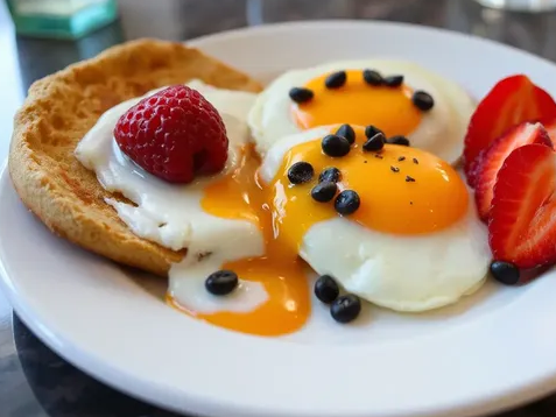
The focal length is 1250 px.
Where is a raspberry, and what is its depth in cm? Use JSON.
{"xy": [174, 135], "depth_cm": 39.2}
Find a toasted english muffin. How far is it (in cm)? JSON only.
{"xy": [74, 119], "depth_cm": 41.7}
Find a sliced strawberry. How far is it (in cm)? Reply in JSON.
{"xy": [547, 206], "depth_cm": 38.1}
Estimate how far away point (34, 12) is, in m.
0.532
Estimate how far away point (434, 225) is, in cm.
39.0
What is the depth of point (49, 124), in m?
0.406
